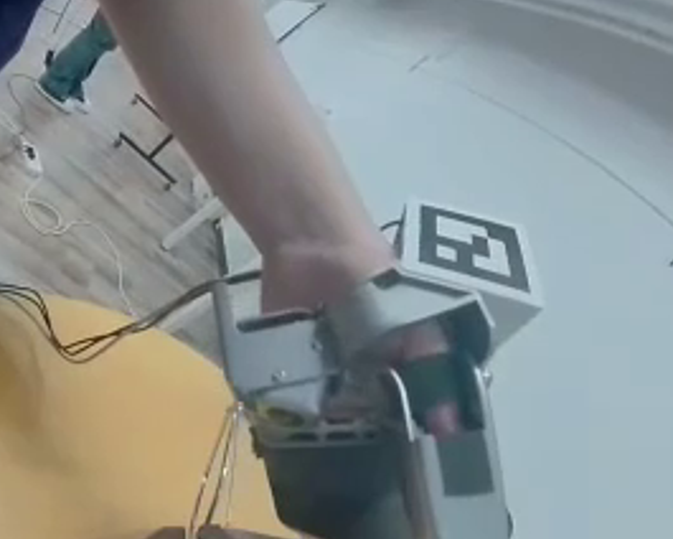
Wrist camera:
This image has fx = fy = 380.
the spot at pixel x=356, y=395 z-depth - 0.2 m
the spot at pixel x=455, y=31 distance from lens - 3.2 m
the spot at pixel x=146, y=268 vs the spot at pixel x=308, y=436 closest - the spot at pixel x=308, y=436
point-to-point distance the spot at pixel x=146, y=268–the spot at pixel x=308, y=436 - 2.3 m
